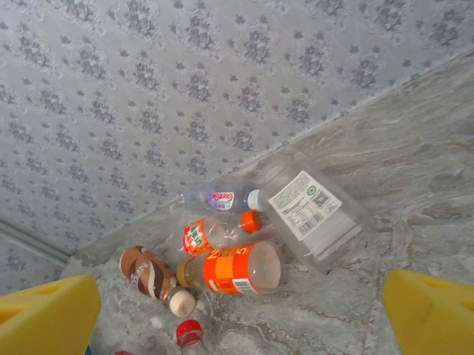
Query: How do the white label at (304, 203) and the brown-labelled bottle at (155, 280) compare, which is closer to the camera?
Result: the white label
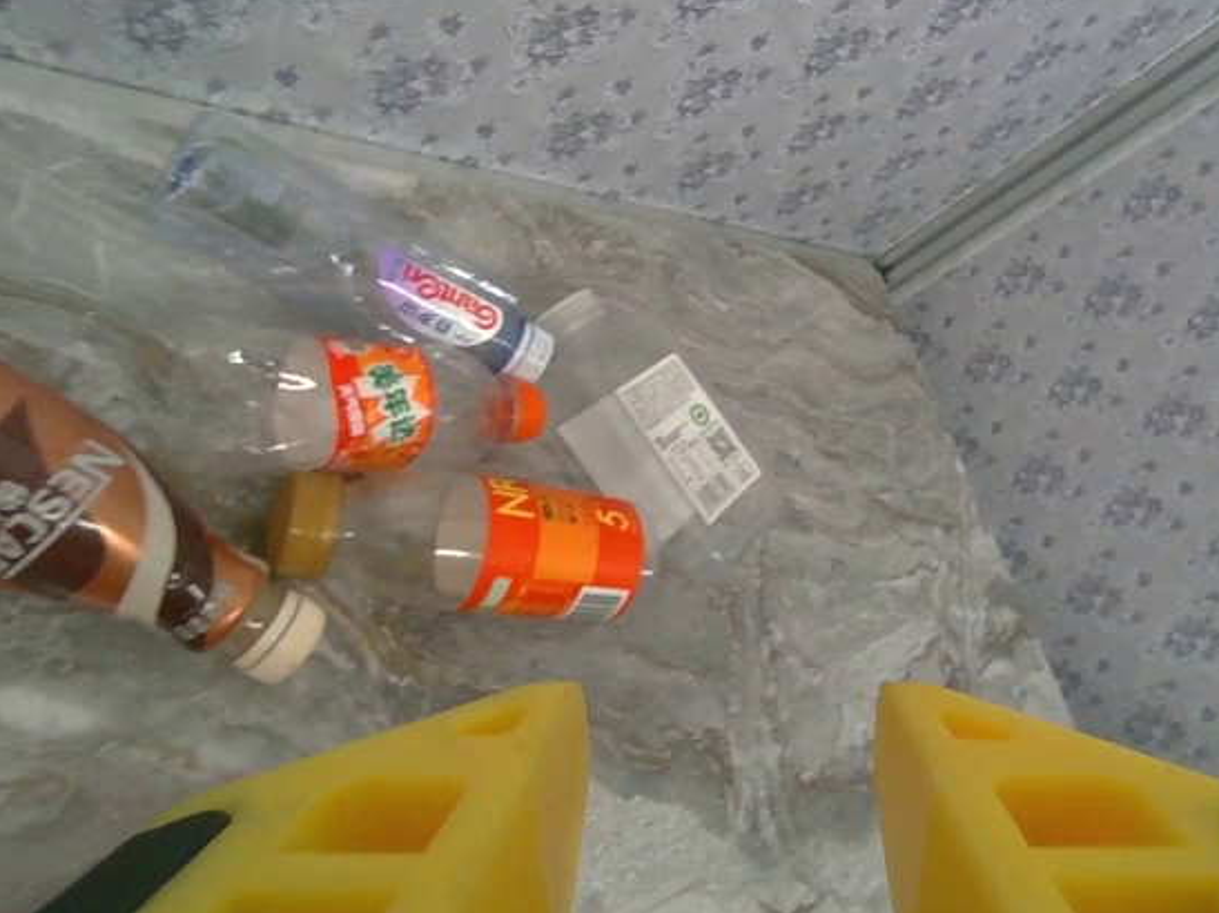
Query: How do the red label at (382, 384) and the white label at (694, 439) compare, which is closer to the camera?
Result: the red label
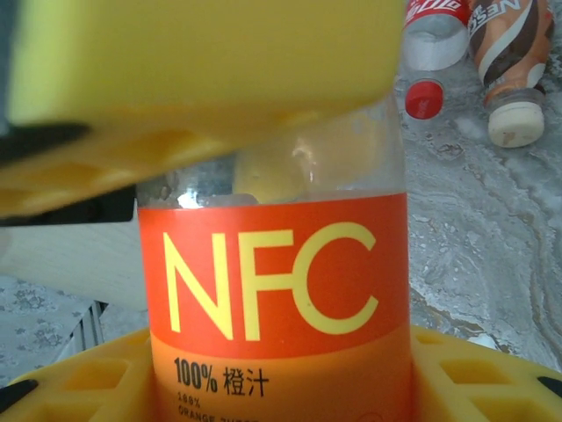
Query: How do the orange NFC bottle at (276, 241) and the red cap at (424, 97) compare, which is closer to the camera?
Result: the orange NFC bottle
